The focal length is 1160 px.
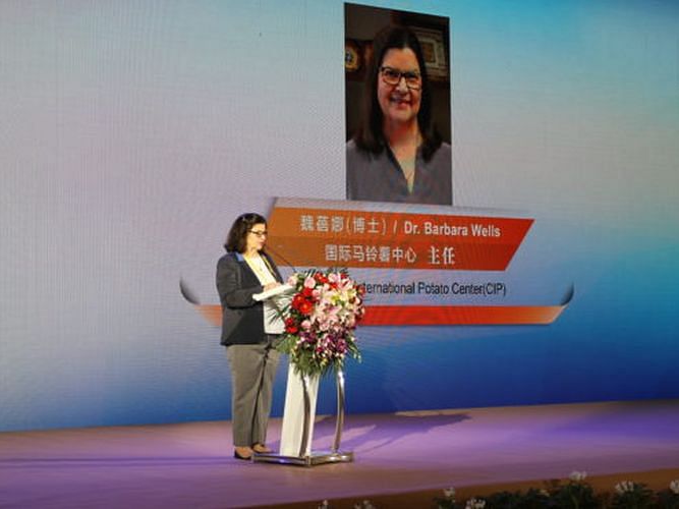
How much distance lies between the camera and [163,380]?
8.01 m

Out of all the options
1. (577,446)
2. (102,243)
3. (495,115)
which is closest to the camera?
(577,446)

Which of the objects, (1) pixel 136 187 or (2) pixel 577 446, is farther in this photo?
(1) pixel 136 187

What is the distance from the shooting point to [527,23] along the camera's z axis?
9.66m

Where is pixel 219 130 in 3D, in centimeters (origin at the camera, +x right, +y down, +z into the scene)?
(-86, -88, 827)

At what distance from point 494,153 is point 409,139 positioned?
83 cm

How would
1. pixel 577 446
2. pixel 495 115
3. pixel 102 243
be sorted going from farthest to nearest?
1. pixel 495 115
2. pixel 102 243
3. pixel 577 446

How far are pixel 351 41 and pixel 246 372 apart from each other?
361 cm

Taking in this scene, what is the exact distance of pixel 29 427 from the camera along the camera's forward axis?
297 inches

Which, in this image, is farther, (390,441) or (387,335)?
(387,335)

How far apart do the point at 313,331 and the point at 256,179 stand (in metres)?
2.89

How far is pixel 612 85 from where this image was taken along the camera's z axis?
10.0m

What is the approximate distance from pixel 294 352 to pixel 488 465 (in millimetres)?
1097

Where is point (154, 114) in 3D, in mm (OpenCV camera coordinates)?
(-1288, -973, 8027)

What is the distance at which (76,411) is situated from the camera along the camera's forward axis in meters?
7.71

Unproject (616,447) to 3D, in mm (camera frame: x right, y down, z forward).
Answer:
(1546, 1078, 6510)

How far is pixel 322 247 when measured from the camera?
8585mm

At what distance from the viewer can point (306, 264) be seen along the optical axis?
854 cm

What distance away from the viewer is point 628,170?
1006 centimetres

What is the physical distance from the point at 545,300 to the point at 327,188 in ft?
7.18

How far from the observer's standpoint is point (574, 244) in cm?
978

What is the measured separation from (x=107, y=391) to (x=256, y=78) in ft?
8.16

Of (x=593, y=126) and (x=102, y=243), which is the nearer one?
(x=102, y=243)
